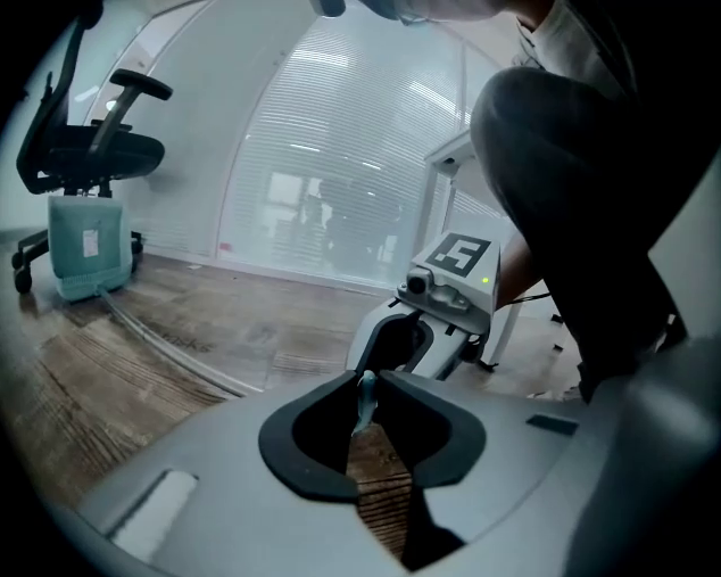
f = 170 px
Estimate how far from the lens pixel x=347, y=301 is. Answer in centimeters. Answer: 66.3
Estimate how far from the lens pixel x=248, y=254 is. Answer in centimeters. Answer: 71.4
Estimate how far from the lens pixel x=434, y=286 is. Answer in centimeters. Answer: 14.7
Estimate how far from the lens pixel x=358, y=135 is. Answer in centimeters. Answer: 68.5
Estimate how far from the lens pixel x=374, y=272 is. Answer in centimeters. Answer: 88.1
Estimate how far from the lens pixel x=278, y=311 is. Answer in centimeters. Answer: 43.0
